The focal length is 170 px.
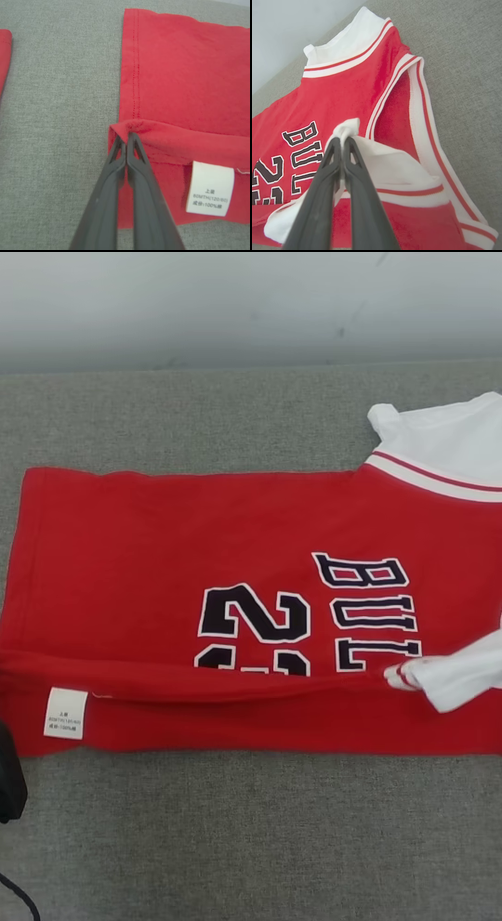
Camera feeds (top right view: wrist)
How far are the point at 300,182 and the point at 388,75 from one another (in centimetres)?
15.9

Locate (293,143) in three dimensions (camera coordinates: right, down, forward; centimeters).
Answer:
(-11.6, 2.7, 22.4)

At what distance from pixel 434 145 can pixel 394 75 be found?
0.074 m

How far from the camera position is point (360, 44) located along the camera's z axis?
20.8 cm

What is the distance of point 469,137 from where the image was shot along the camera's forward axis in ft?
0.479

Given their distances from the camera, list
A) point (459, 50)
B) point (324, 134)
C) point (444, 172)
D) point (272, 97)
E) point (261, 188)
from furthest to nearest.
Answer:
point (272, 97) → point (261, 188) → point (324, 134) → point (459, 50) → point (444, 172)

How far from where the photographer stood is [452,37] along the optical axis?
0.175 metres

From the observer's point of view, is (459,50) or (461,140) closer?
(461,140)

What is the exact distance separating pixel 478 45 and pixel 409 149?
110mm

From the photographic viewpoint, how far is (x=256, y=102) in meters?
0.342

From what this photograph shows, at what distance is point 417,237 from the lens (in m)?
0.135

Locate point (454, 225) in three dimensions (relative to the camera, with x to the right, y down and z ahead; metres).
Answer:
(0.053, 0.069, 0.126)

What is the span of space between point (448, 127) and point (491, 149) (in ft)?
0.108

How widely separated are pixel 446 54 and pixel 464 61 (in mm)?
17

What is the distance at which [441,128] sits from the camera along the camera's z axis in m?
0.155

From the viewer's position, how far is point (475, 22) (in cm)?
17.0

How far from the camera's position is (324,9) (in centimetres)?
38.4

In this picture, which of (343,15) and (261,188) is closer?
(261,188)

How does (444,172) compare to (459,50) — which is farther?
(459,50)

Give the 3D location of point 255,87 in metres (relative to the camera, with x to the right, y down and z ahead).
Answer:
(-0.423, -0.131, 0.535)

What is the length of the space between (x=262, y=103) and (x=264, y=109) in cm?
2.5

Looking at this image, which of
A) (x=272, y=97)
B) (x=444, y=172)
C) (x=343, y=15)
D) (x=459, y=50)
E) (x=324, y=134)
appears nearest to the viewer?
(x=444, y=172)

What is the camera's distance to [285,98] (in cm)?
26.3
